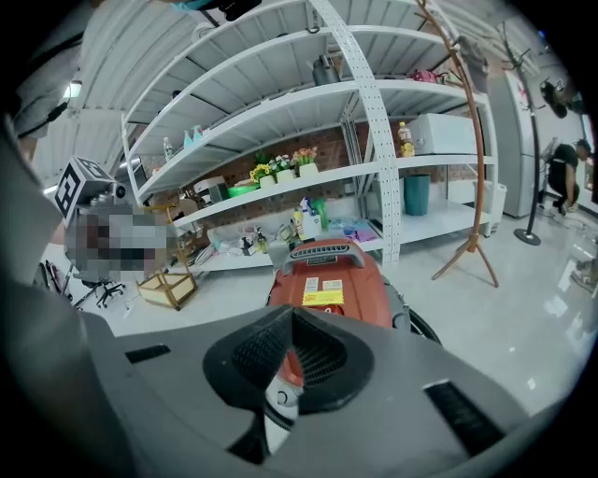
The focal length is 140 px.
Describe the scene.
A wide fisheye view shows a room with a shiny pale floor and tall metal shelves holding potted flowers, bottles and other items. A machine with a rounded body stands in front of the shelves, just beyond the gripper. A wooden stand is on the right, and a person in dark clothes is low down near the far right edge.

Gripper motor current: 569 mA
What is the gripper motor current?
569 mA

The spot at pixel x=322, y=251 and the spot at pixel x=401, y=305: distance, in inches?
That's roughly 7.3 in.

At what distance from the camera does the spot at pixel x=414, y=227 appear, in inches?
Its depth is about 29.9 in.

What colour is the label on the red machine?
Mostly yellow

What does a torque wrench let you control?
How tightly a fastener is turned

What's the range from the camera to the spot at pixel x=280, y=288, in inches?
Close to 9.9 in.

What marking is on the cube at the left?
It has a black and white square marker pattern, like a fiducial tag.

From the camera, how far is the spot at pixel x=322, y=251, in inches?
I'd estimate 9.3 in.

